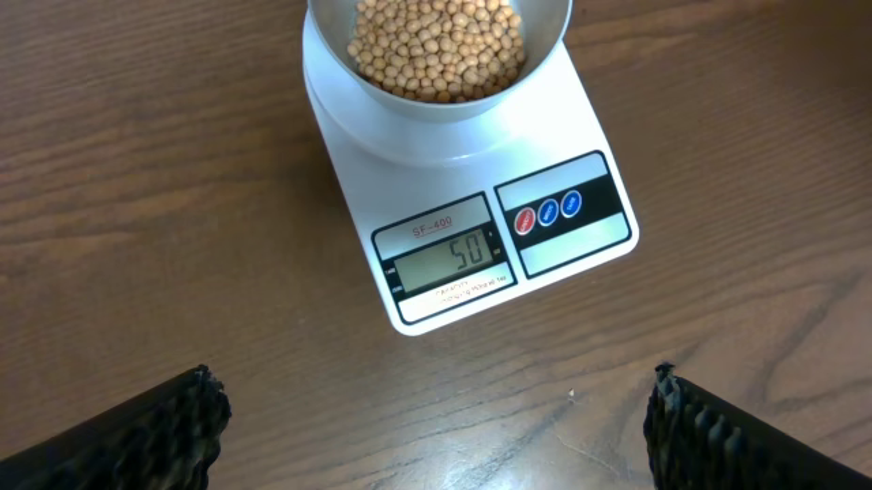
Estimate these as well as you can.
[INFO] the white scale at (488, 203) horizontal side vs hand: right
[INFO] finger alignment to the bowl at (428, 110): 5 mm to the left; 40 mm up
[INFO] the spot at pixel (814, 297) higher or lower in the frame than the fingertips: higher
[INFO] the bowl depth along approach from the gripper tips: 134 mm
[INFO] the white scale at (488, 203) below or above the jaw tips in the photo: above
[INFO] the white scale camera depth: 253 mm
